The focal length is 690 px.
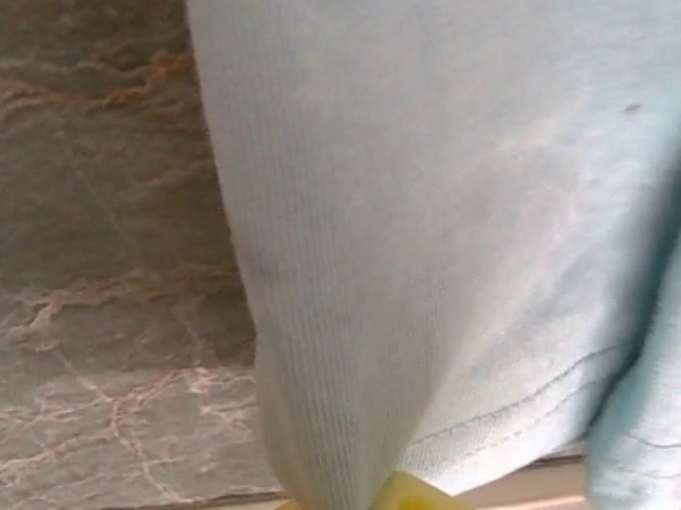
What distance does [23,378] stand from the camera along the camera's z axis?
0.322 ft

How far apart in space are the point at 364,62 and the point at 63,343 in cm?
5.8

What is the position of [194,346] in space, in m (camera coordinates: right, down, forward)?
(-0.022, 0.014, 0.103)

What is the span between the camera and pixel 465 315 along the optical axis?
0.097m

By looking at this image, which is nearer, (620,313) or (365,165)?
(365,165)

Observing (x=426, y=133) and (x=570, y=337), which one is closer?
(x=426, y=133)

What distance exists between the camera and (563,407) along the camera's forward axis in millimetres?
115

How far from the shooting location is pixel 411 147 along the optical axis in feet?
0.257

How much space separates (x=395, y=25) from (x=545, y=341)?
0.191ft

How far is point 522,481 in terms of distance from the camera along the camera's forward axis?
17.0 cm

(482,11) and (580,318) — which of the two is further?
(580,318)

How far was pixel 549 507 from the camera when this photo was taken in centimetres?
18.3

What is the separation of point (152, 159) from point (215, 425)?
5.5 centimetres

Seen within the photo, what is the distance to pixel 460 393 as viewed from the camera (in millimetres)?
105

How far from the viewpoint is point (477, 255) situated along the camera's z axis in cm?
9.3

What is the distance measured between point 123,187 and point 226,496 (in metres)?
0.076

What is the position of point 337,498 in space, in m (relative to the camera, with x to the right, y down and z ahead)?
(0.000, 0.027, 0.075)

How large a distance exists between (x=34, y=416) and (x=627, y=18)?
0.099 meters

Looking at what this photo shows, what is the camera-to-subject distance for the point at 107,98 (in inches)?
2.91

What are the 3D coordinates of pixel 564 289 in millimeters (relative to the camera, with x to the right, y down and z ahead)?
(34, 5, 103)
